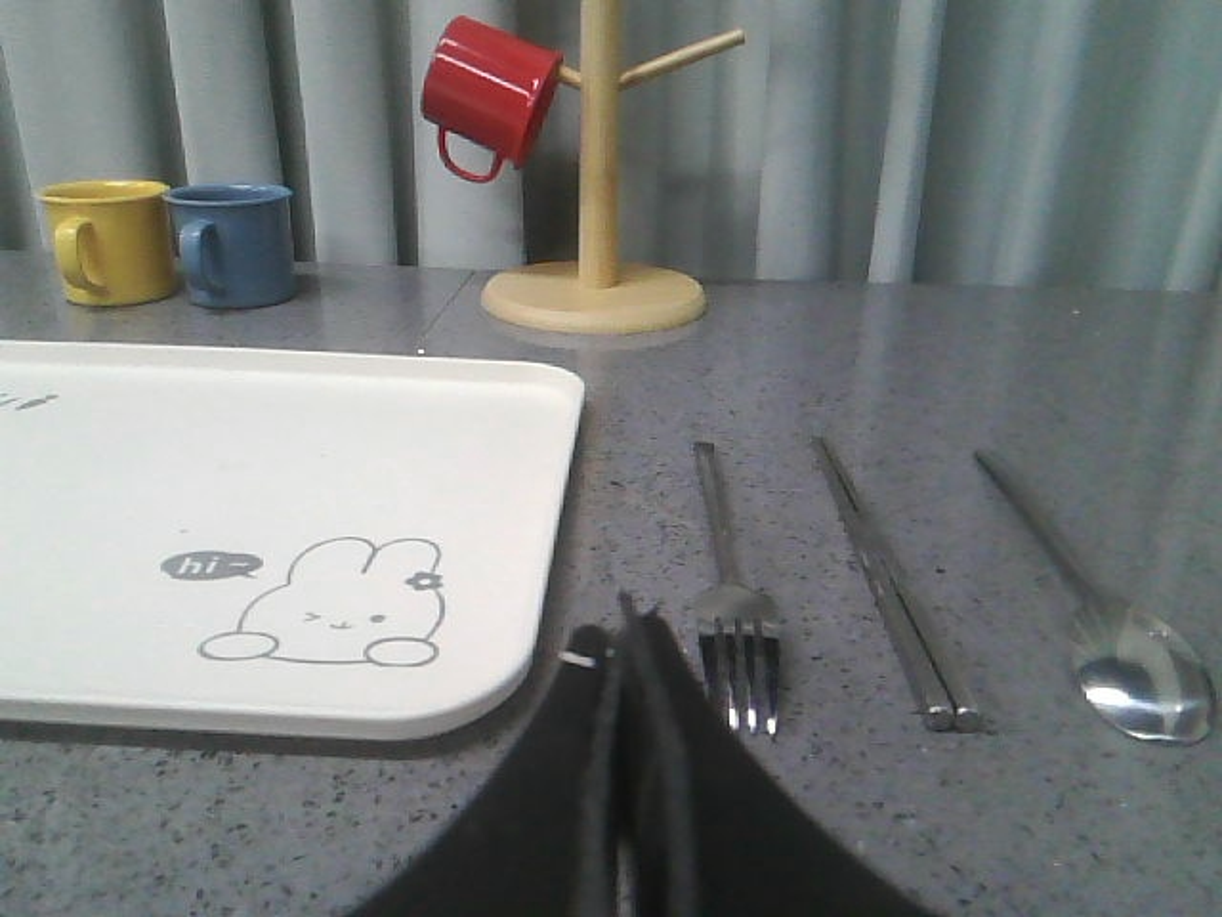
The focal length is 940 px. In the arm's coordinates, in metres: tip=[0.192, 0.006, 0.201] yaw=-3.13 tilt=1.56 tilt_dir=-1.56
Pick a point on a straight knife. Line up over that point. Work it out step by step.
Straight knife: pixel (894, 583)
Spot straight below the gripper: below the image
Error right in the image ≈ 0.092 m
Error up in the image ≈ 0.176 m
Image right, in the arm's axes = (cos(yaw), sin(yaw)) = (cos(-3.13), sin(-3.13)) = (-1.000, -0.012)
Image up, in the arm's axes = (-sin(yaw), cos(yaw)) = (0.012, -1.000)
Move = error right · image right + error up · image up = 0.092 · (-1.000, -0.012) + 0.176 · (0.012, -1.000) = (-0.090, -0.177) m
Goal = tip + move = (0.192, 0.006) + (-0.090, -0.177) = (0.102, -0.171) m
Length of the move = √((-0.090)² + (-0.177)²) = 0.199 m
Lined up already (within 0.02 m)? 0.199 ≥ 0.02, so no
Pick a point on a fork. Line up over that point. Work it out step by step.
Fork: pixel (732, 593)
Spot straight below the gripper: below the image
Error right in the image ≈ 0.036 m
Error up in the image ≈ 0.160 m
Image right, in the arm's axes = (cos(yaw), sin(yaw)) = (cos(-3.13), sin(-3.13)) = (-1.000, -0.012)
Image up, in the arm's axes = (-sin(yaw), cos(yaw)) = (0.012, -1.000)
Move = error right · image right + error up · image up = 0.036 · (-1.000, -0.012) + 0.160 · (0.012, -1.000) = (-0.034, -0.160) m
Goal = tip + move = (0.192, 0.006) + (-0.034, -0.160) = (0.158, -0.154) m
Length of the move = √((-0.034)² + (-0.160)²) = 0.164 m
Lined up already (within 0.02 m)? 0.164 ≥ 0.02, so no
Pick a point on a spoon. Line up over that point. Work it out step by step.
Spoon: pixel (1108, 631)
Spot straight below the gripper: below the image
Error right in the image ≈ 0.152 m
Error up in the image ≈ 0.154 m
Image right, in the arm's axes = (cos(yaw), sin(yaw)) = (cos(-3.13), sin(-3.13)) = (-1.000, -0.012)
Image up, in the arm's axes = (-sin(yaw), cos(yaw)) = (0.012, -1.000)
Move = error right · image right + error up · image up = 0.152 · (-1.000, -0.012) + 0.154 · (0.012, -1.000) = (-0.150, -0.156) m
Goal = tip + move = (0.192, 0.006) + (-0.150, -0.156) = (0.042, -0.150) m
Length of the move = √((-0.150)² + (-0.156)²) = 0.216 m
Lined up already (within 0.02 m)? 0.216 ≥ 0.02, so no
